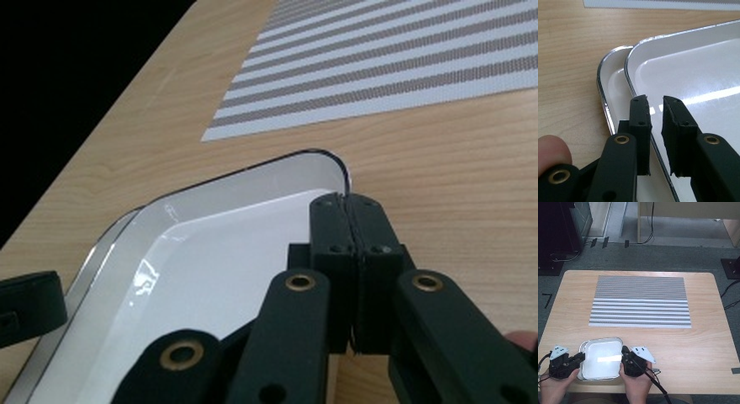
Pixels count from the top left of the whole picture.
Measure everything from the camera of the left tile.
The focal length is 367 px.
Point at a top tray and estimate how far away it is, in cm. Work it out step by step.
Location: (234, 253)
Endpoints: (29, 358), (347, 179)
Apparent size = sqrt((347 - 29)**2 + (358 - 179)**2) = 365 px
Physical size ~ 17.4 cm
Distance = focal length * physical size / apparent size = 367 * 17.4 / 365 = 17.5 cm
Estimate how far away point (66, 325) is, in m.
0.180
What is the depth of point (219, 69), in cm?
35.6
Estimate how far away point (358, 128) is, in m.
0.219
